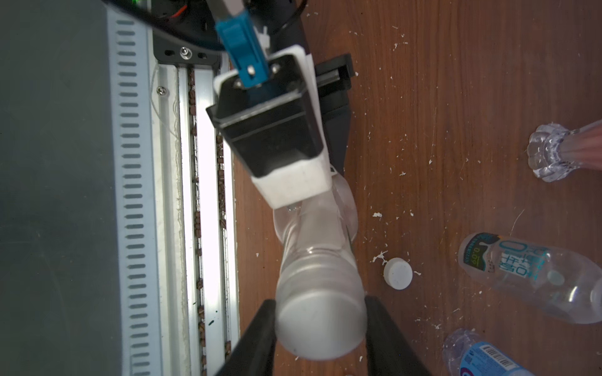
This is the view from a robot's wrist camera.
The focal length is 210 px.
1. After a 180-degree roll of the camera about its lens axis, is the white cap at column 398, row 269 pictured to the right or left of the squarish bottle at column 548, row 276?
Right.
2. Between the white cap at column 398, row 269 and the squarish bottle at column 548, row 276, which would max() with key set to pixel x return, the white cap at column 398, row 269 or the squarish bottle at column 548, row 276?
The squarish bottle.
